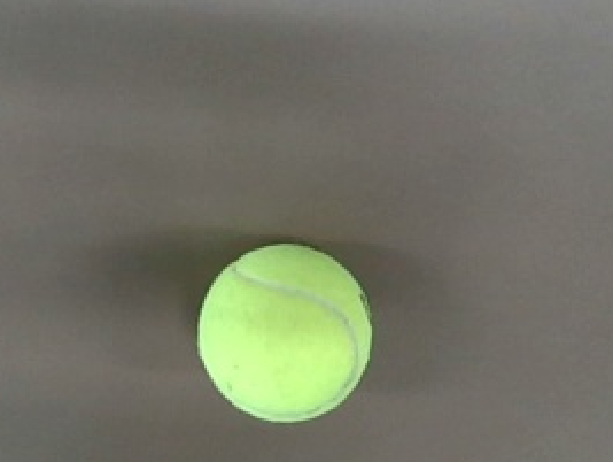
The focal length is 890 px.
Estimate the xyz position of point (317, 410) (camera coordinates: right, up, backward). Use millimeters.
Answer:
(4, -65, -336)

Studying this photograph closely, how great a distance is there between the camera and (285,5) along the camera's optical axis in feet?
1.057

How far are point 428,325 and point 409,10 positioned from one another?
129 millimetres

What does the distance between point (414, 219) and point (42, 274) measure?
15.1 cm

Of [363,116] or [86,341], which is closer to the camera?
[363,116]

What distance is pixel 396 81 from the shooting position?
0.335m

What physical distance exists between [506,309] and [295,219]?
9.5 centimetres

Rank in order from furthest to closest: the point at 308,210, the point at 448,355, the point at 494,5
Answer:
the point at 448,355 > the point at 308,210 > the point at 494,5

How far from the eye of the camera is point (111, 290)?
361 millimetres

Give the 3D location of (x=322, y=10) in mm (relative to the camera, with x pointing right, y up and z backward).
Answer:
(6, 81, -324)

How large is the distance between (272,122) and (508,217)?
0.331 ft

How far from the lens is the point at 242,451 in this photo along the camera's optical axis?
1.292ft

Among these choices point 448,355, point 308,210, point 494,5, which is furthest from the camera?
point 448,355

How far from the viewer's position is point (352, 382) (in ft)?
1.094

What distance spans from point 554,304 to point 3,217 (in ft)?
0.738

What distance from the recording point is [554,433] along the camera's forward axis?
1.303 ft

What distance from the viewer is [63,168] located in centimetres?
34.1

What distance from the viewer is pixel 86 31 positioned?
321mm

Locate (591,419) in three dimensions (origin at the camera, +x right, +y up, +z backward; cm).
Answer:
(12.0, -7.9, -39.5)

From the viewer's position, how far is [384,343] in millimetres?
377

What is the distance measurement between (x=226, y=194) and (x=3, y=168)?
8.8 cm

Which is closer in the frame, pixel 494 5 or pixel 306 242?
pixel 494 5

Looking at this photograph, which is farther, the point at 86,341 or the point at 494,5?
the point at 86,341
